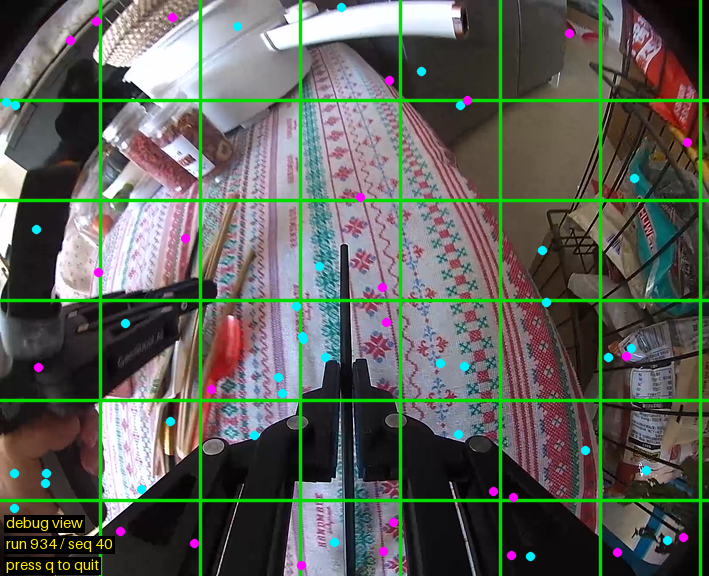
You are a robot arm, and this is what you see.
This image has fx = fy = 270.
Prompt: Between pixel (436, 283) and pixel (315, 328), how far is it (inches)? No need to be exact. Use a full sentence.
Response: Measured point to point, pixel (315, 328) and pixel (436, 283) are 3 inches apart.

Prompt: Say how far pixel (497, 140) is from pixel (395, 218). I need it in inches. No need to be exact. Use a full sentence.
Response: Taking depth into account, pixel (497, 140) and pixel (395, 218) are 22 inches apart.

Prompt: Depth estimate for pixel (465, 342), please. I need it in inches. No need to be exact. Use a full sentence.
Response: The distance from the camera to pixel (465, 342) comes out to 5 inches.

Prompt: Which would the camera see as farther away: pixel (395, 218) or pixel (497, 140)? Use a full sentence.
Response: Comparing how far pixel (395, 218) and pixel (497, 140) are from the camera, the farther is pixel (497, 140).

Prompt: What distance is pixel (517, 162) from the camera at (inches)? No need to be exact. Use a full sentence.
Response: Pixel (517, 162) is at a depth of 19 inches.

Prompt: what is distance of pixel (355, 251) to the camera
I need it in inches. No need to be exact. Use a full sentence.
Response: The z-distance from the camera to pixel (355, 251) is 7 inches.

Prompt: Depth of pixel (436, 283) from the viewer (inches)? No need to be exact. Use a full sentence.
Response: From the lens, pixel (436, 283) is about 6 inches away.

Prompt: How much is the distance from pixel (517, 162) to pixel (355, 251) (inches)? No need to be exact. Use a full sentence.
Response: Measured point to point, pixel (517, 162) and pixel (355, 251) are 22 inches apart.

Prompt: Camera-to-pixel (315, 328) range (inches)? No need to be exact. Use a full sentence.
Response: Measured from the camera, pixel (315, 328) is 7 inches away.

